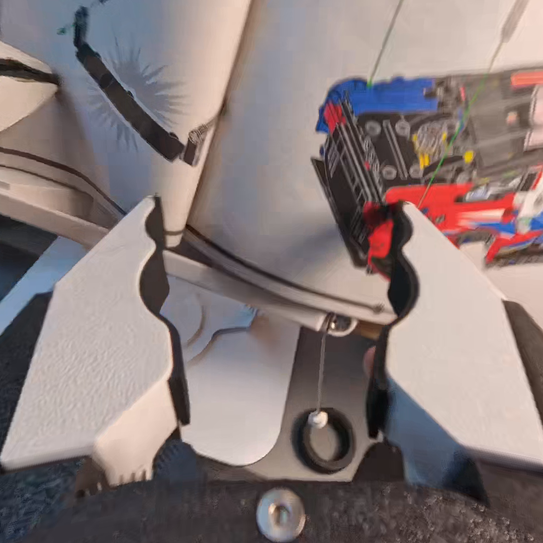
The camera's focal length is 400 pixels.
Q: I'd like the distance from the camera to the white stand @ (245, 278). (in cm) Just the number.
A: 16.9
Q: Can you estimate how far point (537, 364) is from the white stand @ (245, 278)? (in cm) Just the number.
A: 11.3
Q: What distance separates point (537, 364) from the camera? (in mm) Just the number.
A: 74
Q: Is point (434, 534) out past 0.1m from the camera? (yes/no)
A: no
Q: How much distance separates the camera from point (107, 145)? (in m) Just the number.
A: 0.157
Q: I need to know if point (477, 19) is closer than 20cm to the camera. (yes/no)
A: yes
